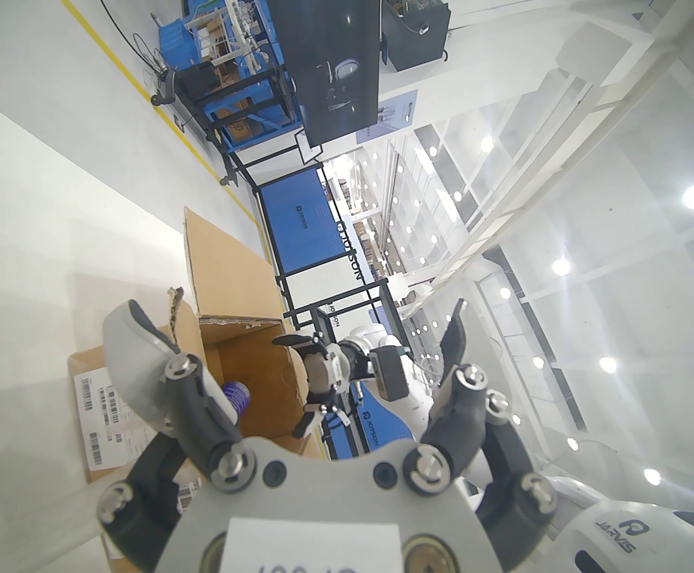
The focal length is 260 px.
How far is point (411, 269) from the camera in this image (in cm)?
547.3

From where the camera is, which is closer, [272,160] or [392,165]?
[272,160]

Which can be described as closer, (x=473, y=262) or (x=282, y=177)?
(x=282, y=177)

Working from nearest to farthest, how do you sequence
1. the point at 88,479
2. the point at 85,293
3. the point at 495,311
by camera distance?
the point at 88,479 < the point at 85,293 < the point at 495,311

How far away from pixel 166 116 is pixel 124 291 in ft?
7.872

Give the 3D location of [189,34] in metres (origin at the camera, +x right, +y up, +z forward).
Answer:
(-1.449, 2.609, 2.431)

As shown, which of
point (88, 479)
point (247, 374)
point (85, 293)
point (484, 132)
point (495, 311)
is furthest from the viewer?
point (495, 311)

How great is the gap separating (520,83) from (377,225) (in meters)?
3.037

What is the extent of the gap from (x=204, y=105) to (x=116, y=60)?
0.802m

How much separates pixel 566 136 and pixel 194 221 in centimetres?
585.4

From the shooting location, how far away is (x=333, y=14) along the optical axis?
70.63 inches

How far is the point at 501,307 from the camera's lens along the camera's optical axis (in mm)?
5133

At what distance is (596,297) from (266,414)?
226.26 inches

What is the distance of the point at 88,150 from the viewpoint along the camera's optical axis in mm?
1154

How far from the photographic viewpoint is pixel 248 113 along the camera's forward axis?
2564 mm

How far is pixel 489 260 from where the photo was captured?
5.353 m

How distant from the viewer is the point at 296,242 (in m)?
3.656

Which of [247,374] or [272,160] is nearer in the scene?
[247,374]

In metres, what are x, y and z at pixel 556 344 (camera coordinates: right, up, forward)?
(3.995, -0.952, 4.424)

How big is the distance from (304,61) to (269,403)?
8.546 ft

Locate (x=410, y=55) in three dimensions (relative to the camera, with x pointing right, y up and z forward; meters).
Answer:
(0.959, 2.852, 2.991)

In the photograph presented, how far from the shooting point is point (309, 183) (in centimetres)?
385.3

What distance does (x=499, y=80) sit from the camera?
11.241ft
